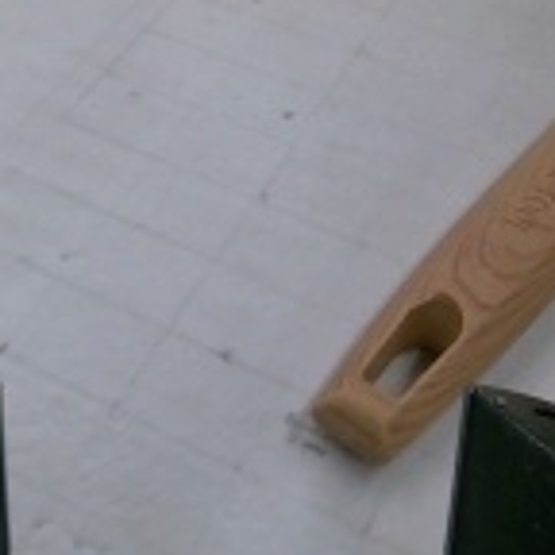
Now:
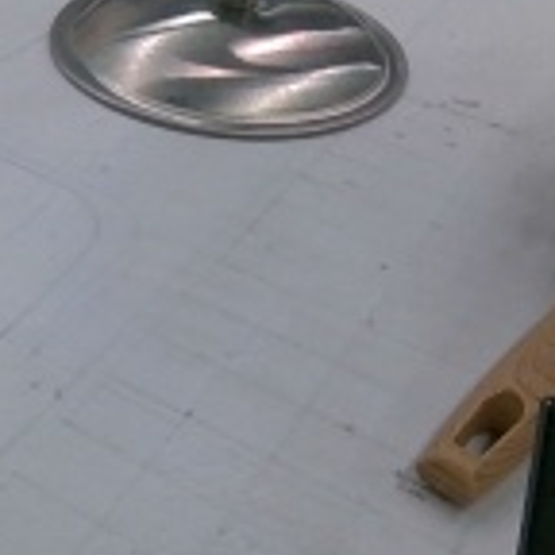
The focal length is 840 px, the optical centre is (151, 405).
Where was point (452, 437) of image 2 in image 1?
[361, 371]
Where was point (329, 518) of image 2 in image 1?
[190, 493]
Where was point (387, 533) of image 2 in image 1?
[270, 510]
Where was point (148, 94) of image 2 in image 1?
out of view
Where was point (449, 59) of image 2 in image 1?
out of view
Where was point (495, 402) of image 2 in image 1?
[423, 313]
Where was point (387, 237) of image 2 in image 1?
[296, 71]
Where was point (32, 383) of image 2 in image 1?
out of view
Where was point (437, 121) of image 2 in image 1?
out of view
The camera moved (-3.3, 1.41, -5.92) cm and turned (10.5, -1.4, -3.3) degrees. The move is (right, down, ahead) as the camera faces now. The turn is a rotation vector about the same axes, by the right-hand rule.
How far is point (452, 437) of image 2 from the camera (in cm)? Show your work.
In image 1: (361, 371)
Lens distortion: small
With the camera's turn undone = (361, 371) rotated by (-10.5, 1.4, 3.3) degrees = (383, 539)
Shift in y = 539 − 437 = 102 px
Pixels from centre = 539 − 405 = 134 px
Depth = (focal length × move down − pixels from centre × move ahead) / shift = (840 × 1.41 − 134 × (-5.92)) / 102 = (1184.4 − (-793.28)) / 102 = 1977.68 / 102 = 19.4 cm
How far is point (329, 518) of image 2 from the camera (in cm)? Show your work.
In image 1: (190, 493)
Lens distortion: small
With the camera's turn undone = (190, 493) rotated by (-10.5, 1.4, 3.3) degrees = (203, 657)
Shift in y = 657 − 518 = 139 px
Pixels from centre = 657 − 405 = 252 px
Depth = (focal length × move down − pixels from centre × move ahead) / shift = (840 × 1.41 − 252 × (-5.92)) / 139 = (1184.4 − (-1491.84)) / 139 = 2676.24 / 139 = 19.3 cm
